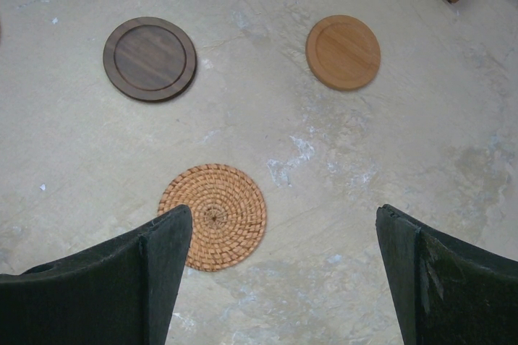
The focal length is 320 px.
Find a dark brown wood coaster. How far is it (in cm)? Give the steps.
Pixel: (150, 52)
Edge pixels: (103, 59), (196, 59)
Size in pixels = 196 - 103 = 93 px
Physical size ~ 9.0 cm
Depth = focal length * physical size / size in pixels = 320 * 9.0 / 93 = 31.0 cm
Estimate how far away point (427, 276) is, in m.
0.097
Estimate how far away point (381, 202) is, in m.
0.359
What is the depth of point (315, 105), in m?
0.354
